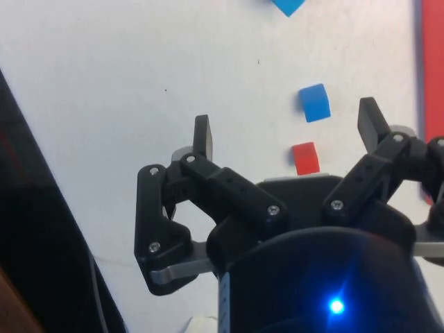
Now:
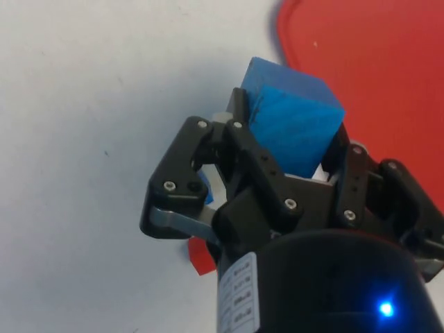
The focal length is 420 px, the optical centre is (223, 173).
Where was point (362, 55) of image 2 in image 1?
out of view
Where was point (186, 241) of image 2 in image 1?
[291, 150]
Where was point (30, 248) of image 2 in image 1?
[177, 128]
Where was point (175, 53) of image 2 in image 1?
out of view
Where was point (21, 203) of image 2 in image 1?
[184, 92]
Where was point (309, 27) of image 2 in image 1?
out of view
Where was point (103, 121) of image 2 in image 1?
[266, 39]
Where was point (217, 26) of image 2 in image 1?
out of view
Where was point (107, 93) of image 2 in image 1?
[276, 18]
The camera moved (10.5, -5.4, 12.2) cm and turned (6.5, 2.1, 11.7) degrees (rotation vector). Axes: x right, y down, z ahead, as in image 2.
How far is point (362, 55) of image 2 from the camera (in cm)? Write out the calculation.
Match in image 1: out of view, so can't triangulate
Depth ~ 35.0 cm
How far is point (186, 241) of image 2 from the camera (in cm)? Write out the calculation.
Match in image 1: (291, 150)
Lens distortion: small
Without the rotation = (291, 150) rotated by (-6.5, -2.1, -11.7) degrees = (274, 186)
Shift in x = 274 - 186 = 88 px
Pixels from centre = 274 - 223 = 51 px
Depth = (focal length * move right - pixels from centre * move ahead) / shift = (420 * 10.5 - 51 * 12.2) / 88 = (4410 - 622.2) / 88 = 3787.8 / 88 = 43.0 cm
